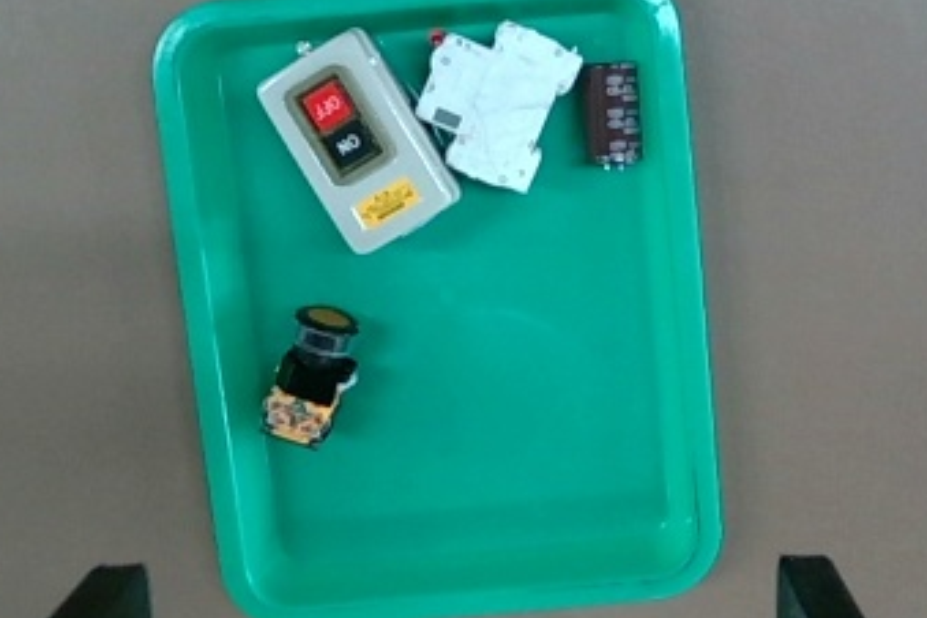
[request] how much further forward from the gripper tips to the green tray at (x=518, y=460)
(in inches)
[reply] 15.7 inches
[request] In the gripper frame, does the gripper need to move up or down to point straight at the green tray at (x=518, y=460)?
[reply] down
